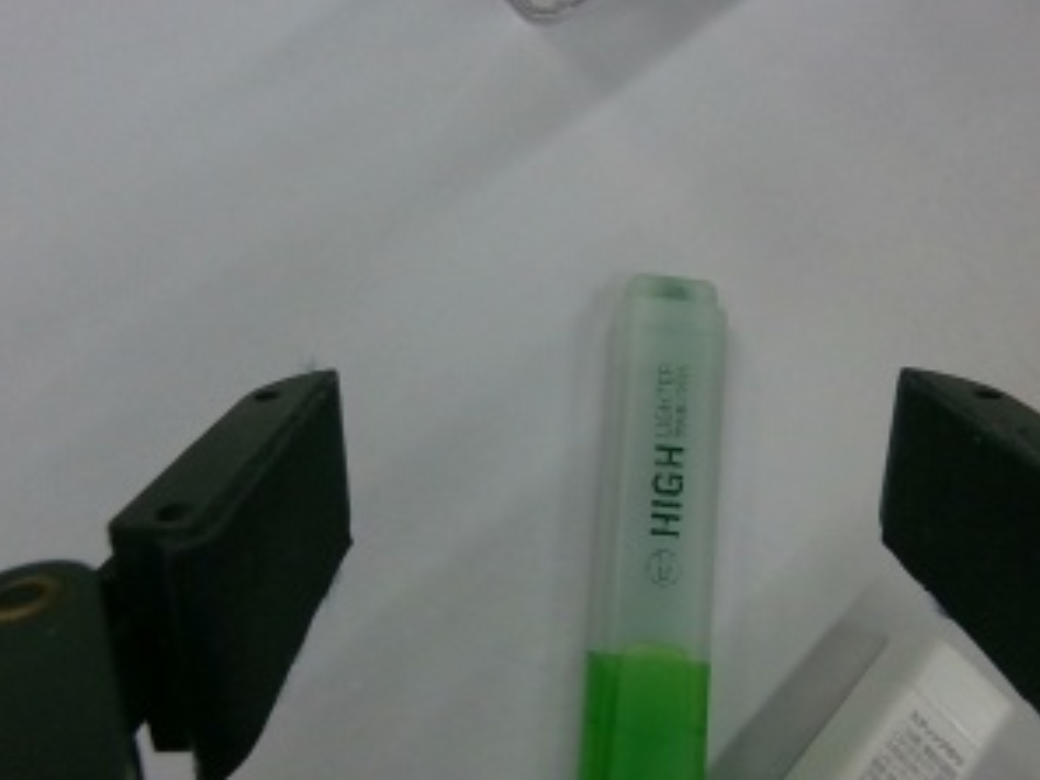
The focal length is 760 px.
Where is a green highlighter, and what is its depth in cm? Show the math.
Location: (656, 529)
Opposite edges: (599, 526), (711, 531)
Span in the image = sqrt((711 - 599)^2 + (531 - 526)^2) = 112 px
Actual span: about 2.3 cm
Distance = focal length * actual span / span in the image = 760 * 2.3 / 112 = 15.6 cm
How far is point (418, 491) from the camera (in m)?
0.166
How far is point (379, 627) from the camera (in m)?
0.157
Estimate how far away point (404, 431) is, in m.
0.170
